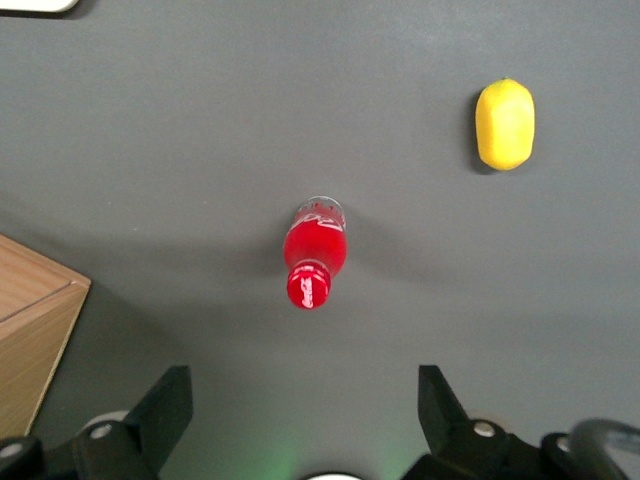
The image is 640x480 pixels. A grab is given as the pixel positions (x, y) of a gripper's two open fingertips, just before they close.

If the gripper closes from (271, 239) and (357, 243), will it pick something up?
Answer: No

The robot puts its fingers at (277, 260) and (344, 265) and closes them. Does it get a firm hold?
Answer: Yes

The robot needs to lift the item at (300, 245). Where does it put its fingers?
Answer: [[275, 257], [347, 268]]

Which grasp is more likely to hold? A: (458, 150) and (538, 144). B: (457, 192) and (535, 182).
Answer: A

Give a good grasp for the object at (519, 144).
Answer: [[452, 130], [542, 119]]

